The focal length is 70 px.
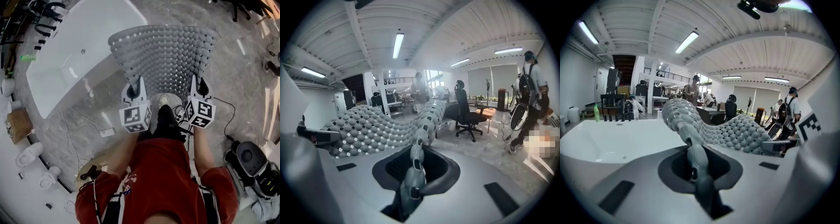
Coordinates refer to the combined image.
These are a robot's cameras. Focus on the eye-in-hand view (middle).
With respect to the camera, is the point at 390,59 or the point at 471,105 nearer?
the point at 390,59

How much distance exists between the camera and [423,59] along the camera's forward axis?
9.766ft

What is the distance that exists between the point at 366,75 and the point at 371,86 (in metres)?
0.893

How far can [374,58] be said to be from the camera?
6.564ft

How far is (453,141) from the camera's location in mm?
1187

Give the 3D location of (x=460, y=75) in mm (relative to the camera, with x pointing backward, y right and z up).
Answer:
(-4464, 3344, 3039)

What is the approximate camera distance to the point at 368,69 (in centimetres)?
239.3

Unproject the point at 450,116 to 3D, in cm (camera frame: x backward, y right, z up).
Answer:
(-180.6, 91.0, -8.5)

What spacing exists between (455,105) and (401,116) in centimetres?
270.4

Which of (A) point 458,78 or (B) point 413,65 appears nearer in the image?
(B) point 413,65

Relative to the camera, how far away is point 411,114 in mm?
3751

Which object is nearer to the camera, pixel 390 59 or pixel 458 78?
pixel 390 59

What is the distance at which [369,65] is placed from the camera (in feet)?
7.188

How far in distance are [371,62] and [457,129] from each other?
4.079 m

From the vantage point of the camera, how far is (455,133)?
1.462 meters

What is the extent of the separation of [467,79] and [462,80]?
0.432m

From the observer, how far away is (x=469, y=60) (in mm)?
3027

